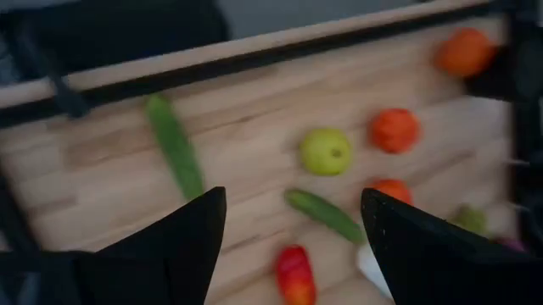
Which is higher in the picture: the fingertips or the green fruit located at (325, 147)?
the green fruit located at (325, 147)
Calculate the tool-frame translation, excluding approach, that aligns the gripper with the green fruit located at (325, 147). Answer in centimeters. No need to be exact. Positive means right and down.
(6, 6)
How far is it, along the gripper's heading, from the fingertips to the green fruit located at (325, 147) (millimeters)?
253
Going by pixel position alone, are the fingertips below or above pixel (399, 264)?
above
